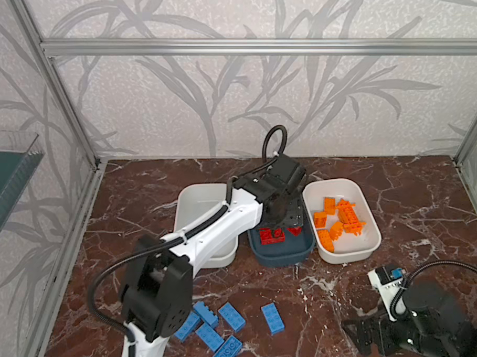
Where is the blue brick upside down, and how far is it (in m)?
(225, 354), 0.835 m
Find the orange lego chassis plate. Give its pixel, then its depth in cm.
(348, 217), 103.5 cm
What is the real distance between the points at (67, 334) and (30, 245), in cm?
24.6
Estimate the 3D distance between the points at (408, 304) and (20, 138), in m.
0.879
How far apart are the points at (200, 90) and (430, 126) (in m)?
0.702
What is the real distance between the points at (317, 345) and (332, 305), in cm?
10.4
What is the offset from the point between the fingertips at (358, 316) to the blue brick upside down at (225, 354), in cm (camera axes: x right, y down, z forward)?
-26.7, 10.8, 8.3
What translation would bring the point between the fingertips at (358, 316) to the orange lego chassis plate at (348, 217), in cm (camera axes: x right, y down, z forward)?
4.5, -17.6, 28.4
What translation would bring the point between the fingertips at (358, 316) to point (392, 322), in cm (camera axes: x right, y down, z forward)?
3.4, -2.1, -9.6
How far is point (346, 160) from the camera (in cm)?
124.7
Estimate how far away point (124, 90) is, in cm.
107.3
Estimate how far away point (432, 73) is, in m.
1.050
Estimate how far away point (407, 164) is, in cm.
122.5
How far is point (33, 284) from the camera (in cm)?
96.3
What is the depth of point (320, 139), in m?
1.224
